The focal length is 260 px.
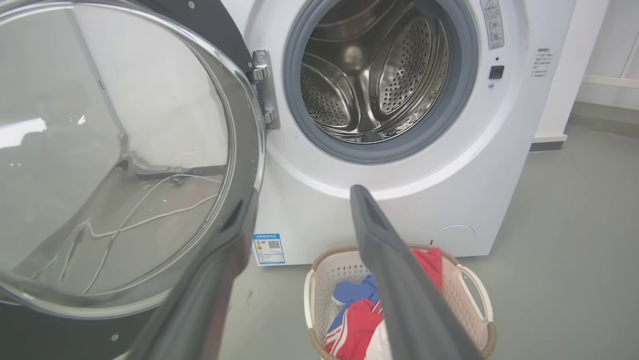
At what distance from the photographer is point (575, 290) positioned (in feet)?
1.927

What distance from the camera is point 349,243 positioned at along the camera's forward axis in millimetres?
640

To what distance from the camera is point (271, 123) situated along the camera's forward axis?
1.619ft

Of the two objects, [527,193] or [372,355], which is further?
[527,193]

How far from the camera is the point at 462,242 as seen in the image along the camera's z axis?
2.106 feet

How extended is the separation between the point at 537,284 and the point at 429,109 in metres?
0.513

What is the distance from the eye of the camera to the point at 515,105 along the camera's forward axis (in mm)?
455

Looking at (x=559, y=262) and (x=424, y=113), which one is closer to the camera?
(x=424, y=113)

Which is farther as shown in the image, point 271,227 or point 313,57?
point 313,57

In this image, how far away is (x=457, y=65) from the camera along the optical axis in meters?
0.450

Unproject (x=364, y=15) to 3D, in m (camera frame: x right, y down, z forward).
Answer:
(0.126, -0.457, 0.703)

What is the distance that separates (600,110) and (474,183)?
5.046 ft

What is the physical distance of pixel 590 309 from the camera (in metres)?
0.544

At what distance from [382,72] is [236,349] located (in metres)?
0.827

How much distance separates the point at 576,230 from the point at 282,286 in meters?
0.872

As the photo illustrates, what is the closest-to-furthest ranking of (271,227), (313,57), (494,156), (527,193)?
(494,156) → (271,227) → (313,57) → (527,193)

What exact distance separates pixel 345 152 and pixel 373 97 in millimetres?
369

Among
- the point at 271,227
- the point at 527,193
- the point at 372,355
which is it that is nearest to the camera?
the point at 372,355

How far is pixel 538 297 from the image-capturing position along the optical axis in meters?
0.585

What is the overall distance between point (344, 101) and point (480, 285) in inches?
23.88

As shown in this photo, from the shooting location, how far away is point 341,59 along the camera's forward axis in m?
0.778

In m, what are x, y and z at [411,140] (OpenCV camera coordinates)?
(0.185, -0.080, 0.520)

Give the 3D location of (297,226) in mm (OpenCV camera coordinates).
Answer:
(-54, 111, 614)
